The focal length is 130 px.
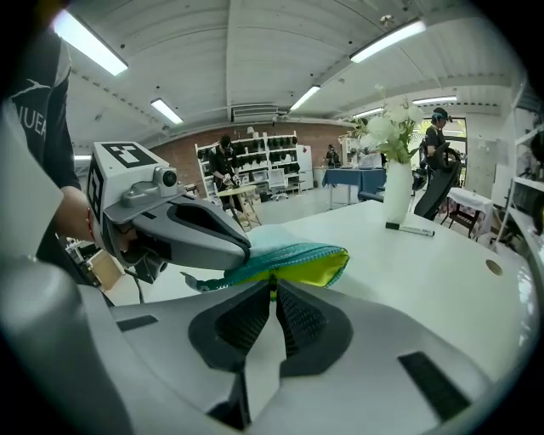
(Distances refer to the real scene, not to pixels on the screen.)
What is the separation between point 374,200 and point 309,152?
154.11 inches

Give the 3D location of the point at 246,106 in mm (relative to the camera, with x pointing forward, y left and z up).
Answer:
(2807, 724, 2995)

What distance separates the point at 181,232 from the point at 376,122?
403 mm

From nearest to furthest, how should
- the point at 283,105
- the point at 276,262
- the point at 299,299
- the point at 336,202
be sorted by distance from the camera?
1. the point at 299,299
2. the point at 276,262
3. the point at 336,202
4. the point at 283,105

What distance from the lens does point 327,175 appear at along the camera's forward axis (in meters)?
2.19

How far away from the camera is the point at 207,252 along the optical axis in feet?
0.30

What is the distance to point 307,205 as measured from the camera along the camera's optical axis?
9.533 feet

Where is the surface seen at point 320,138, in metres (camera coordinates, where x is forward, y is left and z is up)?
(4.021, -1.707, 2.800)

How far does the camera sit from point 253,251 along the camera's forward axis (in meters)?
0.12

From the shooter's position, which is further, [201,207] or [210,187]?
[210,187]

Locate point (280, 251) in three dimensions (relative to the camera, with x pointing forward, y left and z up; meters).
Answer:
(0.115, -0.007, -0.031)

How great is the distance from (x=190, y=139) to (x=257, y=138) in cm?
213.7

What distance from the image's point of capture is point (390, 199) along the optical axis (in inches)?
10.70

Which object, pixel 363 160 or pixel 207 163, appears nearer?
pixel 363 160

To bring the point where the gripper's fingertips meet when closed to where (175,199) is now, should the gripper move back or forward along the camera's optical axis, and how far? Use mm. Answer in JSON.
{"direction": "forward", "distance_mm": 22}

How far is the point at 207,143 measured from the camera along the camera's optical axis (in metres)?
3.46

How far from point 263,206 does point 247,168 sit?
4.187 ft

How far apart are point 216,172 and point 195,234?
216.4cm

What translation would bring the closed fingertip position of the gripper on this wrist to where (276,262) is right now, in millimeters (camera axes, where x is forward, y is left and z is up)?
(4, -10, 13)

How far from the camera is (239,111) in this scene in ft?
9.51

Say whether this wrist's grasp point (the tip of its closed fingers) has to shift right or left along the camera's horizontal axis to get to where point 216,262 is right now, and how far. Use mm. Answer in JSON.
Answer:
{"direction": "left", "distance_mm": 40}

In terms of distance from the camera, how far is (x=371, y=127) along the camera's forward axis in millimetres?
218

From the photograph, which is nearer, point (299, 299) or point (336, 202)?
point (299, 299)

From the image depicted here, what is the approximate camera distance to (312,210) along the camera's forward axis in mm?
2590

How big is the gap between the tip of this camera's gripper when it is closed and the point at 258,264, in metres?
0.01

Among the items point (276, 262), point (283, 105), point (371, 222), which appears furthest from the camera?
point (283, 105)

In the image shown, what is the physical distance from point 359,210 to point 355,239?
20.0 cm
